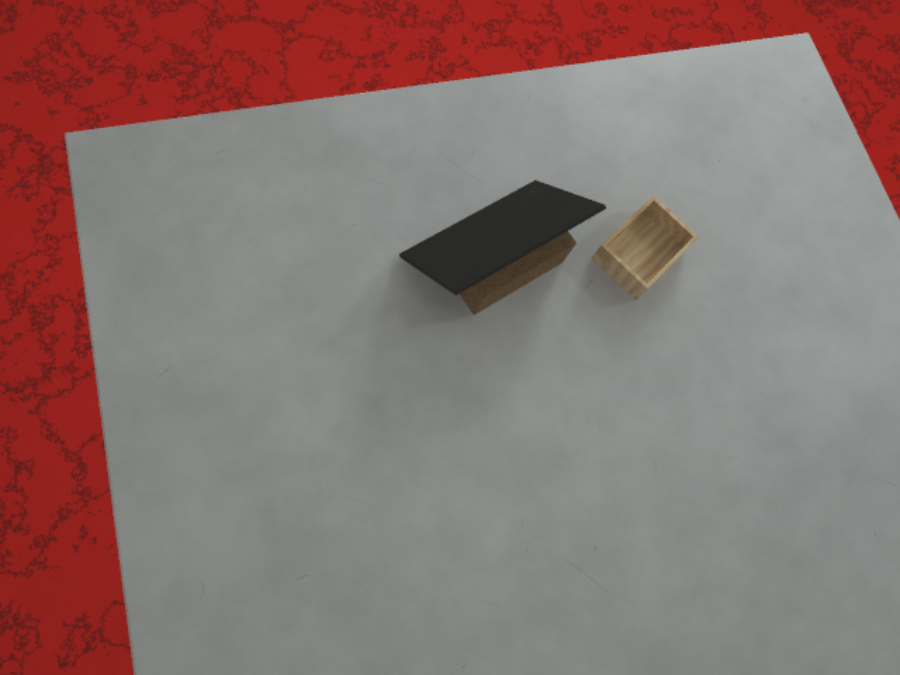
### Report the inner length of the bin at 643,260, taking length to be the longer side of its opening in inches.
2.5 in

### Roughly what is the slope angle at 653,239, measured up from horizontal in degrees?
0°

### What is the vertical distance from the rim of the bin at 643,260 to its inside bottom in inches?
0.8 in

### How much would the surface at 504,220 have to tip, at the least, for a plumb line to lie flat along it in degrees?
47°

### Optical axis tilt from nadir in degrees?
19°

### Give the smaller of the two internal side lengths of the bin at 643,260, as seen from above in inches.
1.8 in

